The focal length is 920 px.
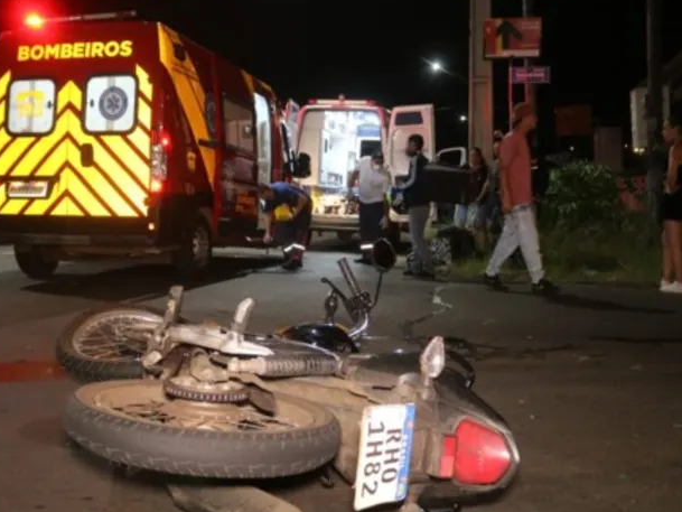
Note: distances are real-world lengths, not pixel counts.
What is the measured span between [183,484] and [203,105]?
24.4 ft

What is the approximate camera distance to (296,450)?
3117mm

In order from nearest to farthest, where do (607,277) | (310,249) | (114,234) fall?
1. (114,234)
2. (607,277)
3. (310,249)

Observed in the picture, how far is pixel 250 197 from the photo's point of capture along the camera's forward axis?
40.5 feet

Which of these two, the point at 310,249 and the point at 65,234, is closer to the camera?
the point at 65,234

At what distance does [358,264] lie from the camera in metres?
13.3

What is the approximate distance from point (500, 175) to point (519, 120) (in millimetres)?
617

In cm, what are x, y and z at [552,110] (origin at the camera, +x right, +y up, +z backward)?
(1217, 839, -5402)

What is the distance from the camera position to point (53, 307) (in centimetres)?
805

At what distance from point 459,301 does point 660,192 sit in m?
5.73

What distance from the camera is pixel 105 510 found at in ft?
11.1

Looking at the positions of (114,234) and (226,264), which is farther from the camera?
(226,264)

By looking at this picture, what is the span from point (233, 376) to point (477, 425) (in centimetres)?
94

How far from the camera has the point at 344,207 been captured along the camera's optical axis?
18.5m

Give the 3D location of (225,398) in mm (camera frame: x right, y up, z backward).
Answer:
(-438, -540, -3482)

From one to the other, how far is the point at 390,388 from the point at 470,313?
4762mm

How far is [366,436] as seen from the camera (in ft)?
9.72

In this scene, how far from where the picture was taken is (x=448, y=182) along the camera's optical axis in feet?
40.9

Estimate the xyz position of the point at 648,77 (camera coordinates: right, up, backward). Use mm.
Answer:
(4586, 2656, -14069)

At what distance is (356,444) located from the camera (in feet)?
11.4

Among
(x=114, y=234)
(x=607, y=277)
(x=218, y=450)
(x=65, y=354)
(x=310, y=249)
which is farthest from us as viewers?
(x=310, y=249)

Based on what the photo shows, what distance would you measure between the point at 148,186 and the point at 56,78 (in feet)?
4.94
